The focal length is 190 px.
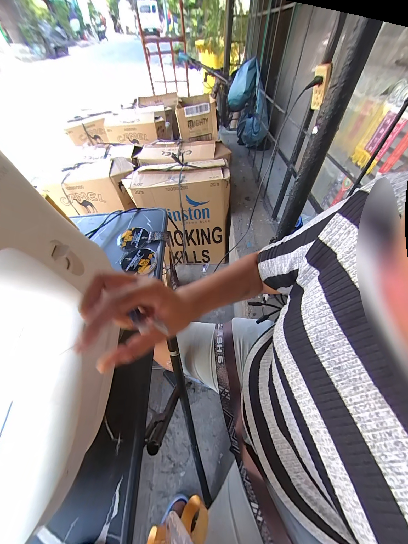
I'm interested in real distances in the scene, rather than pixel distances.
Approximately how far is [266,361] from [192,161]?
104.6cm

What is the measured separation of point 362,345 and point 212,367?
397 mm

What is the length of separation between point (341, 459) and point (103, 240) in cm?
52.2

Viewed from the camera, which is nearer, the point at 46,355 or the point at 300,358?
the point at 300,358

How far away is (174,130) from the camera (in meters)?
1.902

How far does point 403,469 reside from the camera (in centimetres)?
13.3

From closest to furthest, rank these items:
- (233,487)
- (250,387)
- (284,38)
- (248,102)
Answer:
(250,387), (233,487), (284,38), (248,102)

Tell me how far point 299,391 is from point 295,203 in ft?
1.374

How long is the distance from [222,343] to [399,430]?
386mm

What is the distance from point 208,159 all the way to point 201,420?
4.057ft

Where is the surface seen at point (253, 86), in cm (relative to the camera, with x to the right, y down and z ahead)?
(30.5, -114.2, 117.3)

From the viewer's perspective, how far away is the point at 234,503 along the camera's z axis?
36.4 centimetres

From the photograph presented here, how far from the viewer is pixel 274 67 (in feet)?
3.537

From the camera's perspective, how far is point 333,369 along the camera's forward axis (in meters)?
0.176

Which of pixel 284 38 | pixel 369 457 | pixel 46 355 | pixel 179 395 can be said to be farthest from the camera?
pixel 284 38

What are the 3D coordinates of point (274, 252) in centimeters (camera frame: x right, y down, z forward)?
(11.6, -3.2, 31.4)

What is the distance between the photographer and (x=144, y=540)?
605 millimetres

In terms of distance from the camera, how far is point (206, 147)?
1.037m

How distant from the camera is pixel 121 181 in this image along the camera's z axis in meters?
0.998

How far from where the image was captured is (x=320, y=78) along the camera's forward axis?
0.538 meters

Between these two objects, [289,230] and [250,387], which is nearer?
[250,387]

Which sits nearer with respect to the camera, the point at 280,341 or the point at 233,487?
the point at 280,341

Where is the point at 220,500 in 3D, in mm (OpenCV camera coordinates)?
(33, 460, 384)
